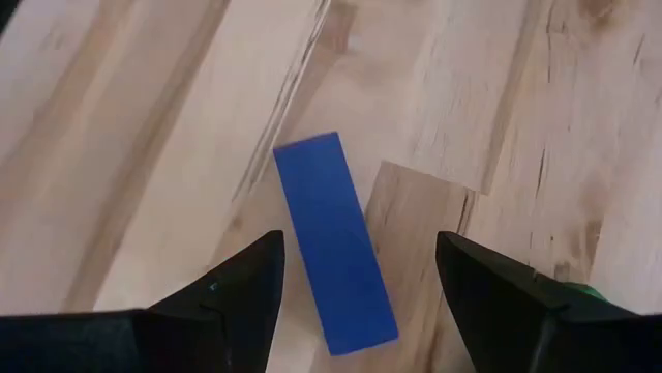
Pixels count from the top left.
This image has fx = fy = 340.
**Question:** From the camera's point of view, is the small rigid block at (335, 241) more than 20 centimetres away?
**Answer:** no

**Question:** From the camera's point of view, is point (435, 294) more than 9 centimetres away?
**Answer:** yes

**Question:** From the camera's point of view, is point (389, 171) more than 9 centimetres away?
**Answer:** yes

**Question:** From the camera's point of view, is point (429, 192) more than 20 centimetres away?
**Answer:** no

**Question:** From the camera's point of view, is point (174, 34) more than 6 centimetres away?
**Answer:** yes

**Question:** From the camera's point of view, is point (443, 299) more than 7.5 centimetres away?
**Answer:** yes

